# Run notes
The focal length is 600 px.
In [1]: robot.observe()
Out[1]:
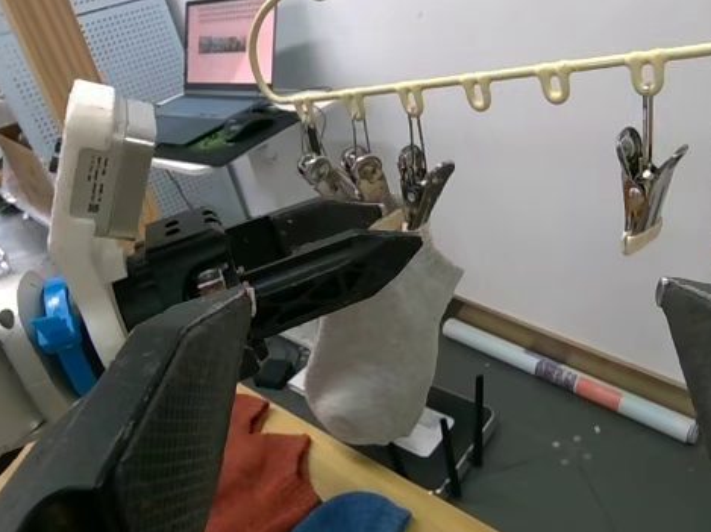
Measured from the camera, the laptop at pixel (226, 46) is 1342 millimetres away.
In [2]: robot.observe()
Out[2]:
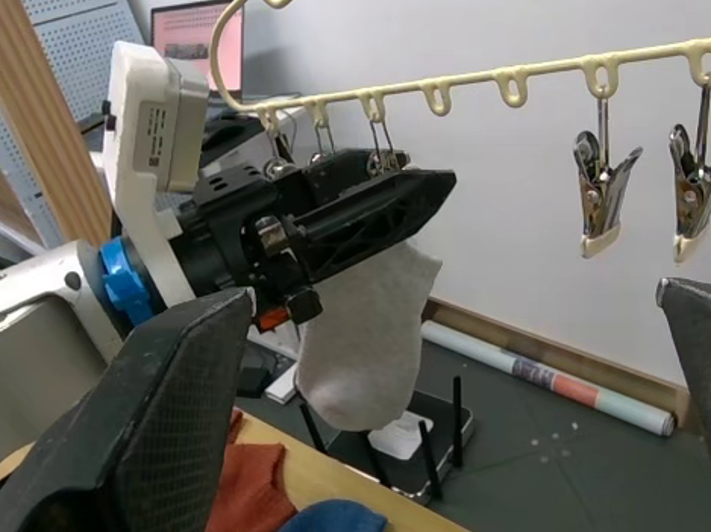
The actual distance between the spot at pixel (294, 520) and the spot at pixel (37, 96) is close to 398 millimetres.
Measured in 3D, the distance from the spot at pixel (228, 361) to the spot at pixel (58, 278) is 135 millimetres.
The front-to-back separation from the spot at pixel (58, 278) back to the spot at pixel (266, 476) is 197 millimetres.
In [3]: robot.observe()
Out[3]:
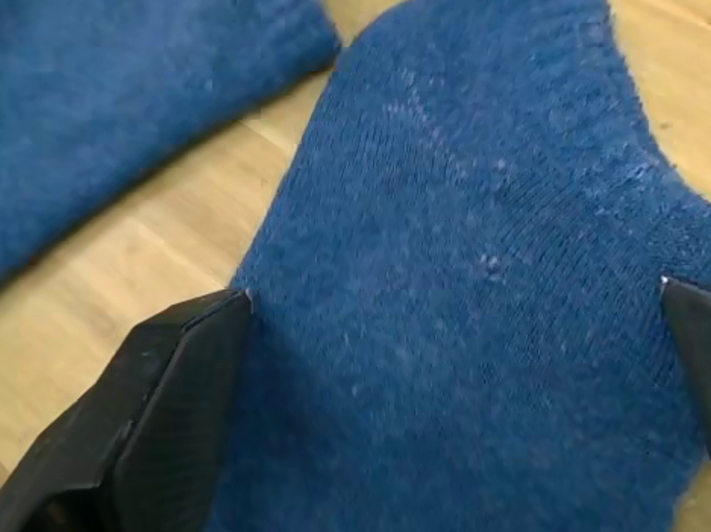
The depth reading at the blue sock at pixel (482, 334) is 98 millimetres.
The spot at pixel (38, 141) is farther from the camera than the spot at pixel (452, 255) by 30 millimetres.
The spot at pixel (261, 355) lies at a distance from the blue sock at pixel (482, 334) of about 38 millimetres.
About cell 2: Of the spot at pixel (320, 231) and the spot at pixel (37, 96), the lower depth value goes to the spot at pixel (320, 231).
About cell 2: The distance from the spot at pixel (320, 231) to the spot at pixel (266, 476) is 239 millimetres.
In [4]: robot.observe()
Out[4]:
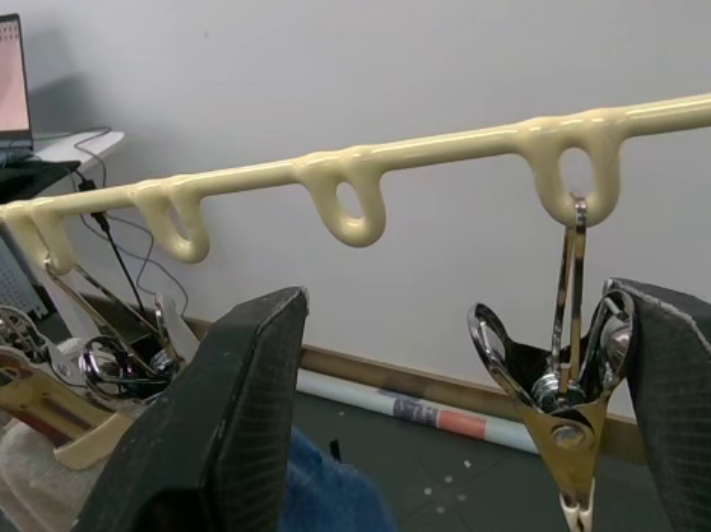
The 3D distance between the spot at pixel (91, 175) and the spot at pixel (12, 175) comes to 110 millimetres.
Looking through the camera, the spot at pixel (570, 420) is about 108 millimetres away.
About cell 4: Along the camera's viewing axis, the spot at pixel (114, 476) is 66 millimetres out.
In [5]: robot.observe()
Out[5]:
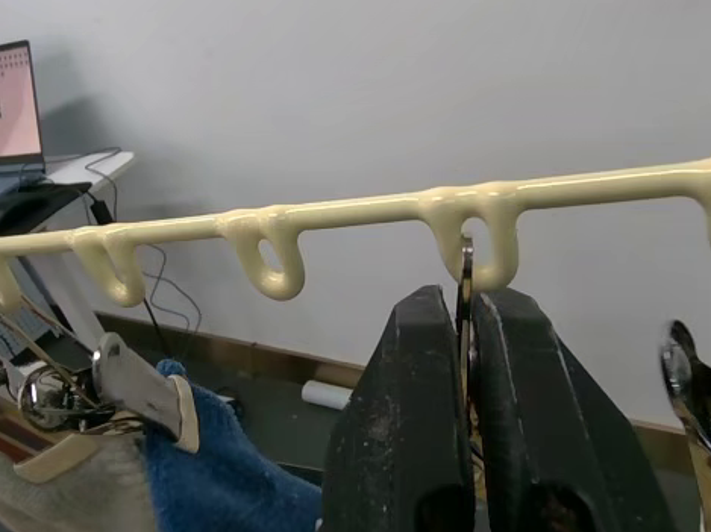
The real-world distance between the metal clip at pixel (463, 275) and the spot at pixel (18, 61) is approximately 1178 millimetres.
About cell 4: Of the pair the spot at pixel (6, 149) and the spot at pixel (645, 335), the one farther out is the spot at pixel (6, 149).
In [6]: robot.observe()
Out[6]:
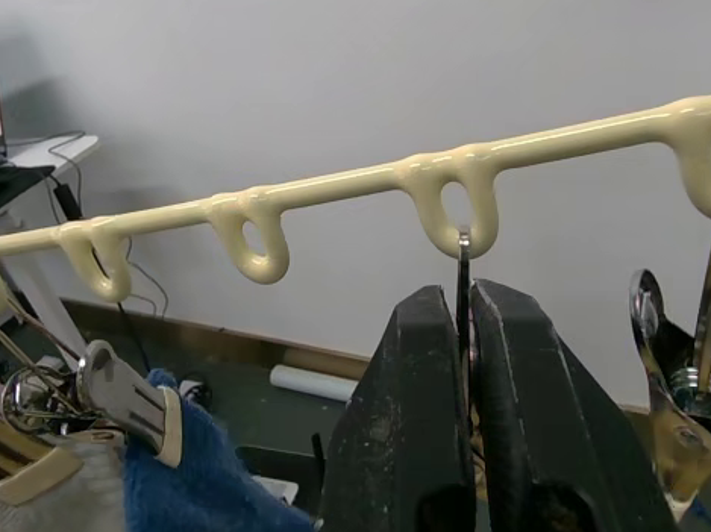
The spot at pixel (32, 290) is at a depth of 1020 millimetres.
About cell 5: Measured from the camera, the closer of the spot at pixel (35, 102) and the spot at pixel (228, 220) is the spot at pixel (228, 220).
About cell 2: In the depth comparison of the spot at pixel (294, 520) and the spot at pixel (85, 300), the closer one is the spot at pixel (85, 300).
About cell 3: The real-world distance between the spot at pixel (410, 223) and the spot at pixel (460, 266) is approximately 12 millimetres.
